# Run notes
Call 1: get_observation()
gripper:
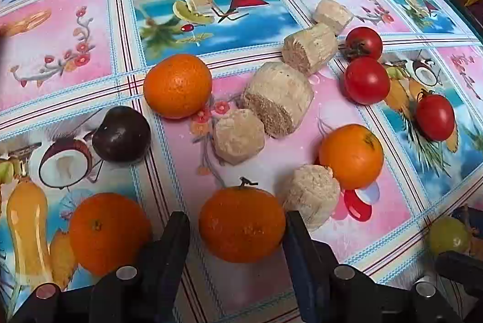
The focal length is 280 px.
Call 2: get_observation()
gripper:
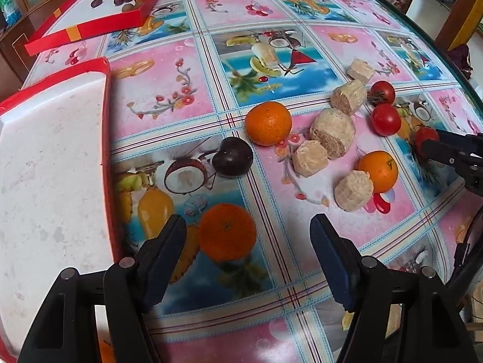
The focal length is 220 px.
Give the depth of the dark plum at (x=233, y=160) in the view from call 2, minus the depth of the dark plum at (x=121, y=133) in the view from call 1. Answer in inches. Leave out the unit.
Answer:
1.1
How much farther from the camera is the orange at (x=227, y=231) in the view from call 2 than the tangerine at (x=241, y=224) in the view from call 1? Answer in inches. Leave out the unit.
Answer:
0.8
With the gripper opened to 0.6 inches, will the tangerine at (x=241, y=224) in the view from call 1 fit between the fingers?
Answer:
No
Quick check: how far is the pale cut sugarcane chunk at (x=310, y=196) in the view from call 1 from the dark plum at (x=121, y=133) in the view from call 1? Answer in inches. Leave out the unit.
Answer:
3.5
